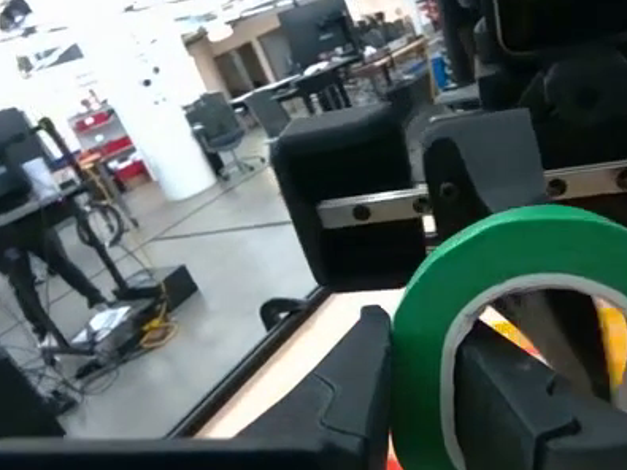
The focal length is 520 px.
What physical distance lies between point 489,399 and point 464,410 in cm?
1.5

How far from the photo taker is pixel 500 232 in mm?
86

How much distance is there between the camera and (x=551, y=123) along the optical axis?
14.5cm

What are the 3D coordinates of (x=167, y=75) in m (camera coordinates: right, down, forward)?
(-1.468, -1.626, 5.470)

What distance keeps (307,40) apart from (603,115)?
15.032ft

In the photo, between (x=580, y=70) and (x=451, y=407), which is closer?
(x=451, y=407)

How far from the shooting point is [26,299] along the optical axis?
3404mm

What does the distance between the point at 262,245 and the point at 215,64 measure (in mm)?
2513

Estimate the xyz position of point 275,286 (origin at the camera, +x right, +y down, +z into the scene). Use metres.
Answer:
(-0.223, 0.320, 3.214)

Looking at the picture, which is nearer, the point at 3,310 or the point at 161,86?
the point at 3,310

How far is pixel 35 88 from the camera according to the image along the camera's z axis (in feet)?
16.70

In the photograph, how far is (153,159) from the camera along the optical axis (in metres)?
5.45

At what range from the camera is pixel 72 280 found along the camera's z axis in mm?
3645

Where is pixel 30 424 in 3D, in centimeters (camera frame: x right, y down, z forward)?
(-127.8, 86.9, 247.9)

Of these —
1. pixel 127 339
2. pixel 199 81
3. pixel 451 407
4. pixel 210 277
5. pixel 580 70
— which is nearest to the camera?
pixel 451 407

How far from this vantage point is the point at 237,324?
2920mm

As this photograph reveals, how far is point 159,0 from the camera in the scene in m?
5.39

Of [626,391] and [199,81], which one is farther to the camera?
[199,81]

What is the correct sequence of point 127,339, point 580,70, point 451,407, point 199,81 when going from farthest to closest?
point 199,81
point 127,339
point 580,70
point 451,407

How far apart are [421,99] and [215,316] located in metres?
2.28

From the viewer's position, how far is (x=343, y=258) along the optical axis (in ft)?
0.57

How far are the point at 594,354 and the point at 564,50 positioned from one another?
0.296ft

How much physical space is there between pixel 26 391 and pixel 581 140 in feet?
9.19
